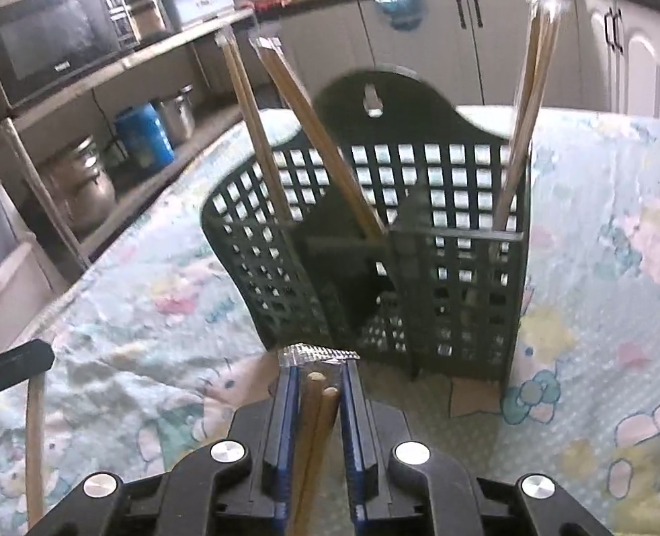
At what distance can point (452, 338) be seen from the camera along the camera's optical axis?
21.1cm

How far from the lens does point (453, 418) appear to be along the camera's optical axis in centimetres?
21.2

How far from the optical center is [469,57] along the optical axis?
1.34 meters

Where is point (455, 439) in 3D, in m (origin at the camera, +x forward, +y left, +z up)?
(0.202, -0.068, -0.092)

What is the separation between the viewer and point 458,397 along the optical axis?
222 mm

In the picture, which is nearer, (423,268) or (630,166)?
(423,268)

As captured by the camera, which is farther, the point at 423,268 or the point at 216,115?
the point at 216,115

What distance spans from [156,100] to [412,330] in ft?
4.38

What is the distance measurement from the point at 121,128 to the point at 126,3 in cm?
40.5

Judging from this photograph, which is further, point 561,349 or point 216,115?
point 216,115

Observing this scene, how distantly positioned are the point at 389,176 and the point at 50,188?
2.964 feet

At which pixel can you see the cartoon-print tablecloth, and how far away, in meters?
[658,300], 0.220 meters

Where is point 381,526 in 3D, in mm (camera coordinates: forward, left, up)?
(65, -10, -47)

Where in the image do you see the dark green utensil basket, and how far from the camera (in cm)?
(390, 246), 18.6 cm

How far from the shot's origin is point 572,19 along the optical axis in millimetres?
1087

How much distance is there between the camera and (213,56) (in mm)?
1632

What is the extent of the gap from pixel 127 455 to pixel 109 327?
0.506ft

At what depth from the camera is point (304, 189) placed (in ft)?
0.91

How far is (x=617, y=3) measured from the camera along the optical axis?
0.69 meters
